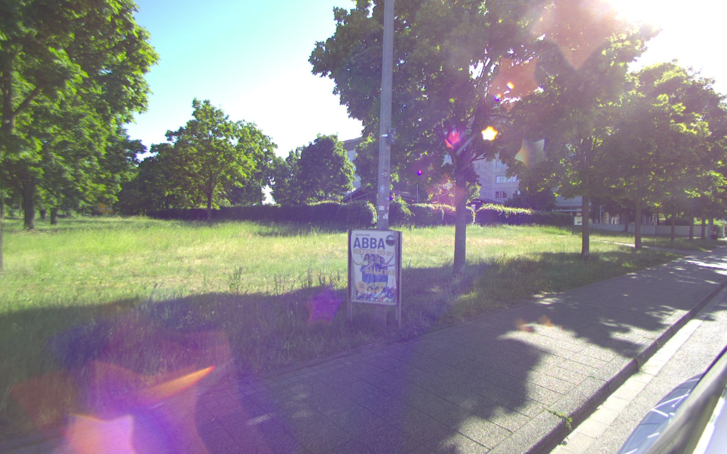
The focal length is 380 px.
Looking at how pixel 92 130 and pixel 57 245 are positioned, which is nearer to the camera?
pixel 57 245

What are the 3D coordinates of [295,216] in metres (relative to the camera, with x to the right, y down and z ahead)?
(-6.14, -0.88, 34.06)

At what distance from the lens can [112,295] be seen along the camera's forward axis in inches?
239

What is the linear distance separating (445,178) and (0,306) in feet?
28.3

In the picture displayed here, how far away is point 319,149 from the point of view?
119 ft

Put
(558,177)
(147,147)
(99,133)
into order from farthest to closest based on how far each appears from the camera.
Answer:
(147,147) → (99,133) → (558,177)

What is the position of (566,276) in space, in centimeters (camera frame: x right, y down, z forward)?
(481, 113, 905)

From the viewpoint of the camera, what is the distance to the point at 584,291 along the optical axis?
7736 mm

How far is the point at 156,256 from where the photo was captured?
11.1 metres

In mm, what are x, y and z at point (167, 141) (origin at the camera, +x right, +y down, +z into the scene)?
(-15156, -6330, 29044)

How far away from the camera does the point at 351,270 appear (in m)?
4.76

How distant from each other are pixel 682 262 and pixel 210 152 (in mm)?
27519

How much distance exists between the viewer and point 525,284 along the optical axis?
8.08 meters

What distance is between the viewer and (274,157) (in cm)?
4623

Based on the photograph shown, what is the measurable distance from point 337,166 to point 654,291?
3073cm

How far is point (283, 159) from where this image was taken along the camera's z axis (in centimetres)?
4617

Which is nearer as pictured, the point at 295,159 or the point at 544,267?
the point at 544,267

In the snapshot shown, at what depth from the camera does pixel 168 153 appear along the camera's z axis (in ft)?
87.0

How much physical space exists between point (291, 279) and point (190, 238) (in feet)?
31.0

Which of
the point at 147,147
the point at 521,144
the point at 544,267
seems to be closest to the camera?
the point at 521,144

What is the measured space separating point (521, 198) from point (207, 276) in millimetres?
70526

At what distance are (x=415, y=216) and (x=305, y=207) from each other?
9.48m

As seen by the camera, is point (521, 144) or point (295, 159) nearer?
point (521, 144)
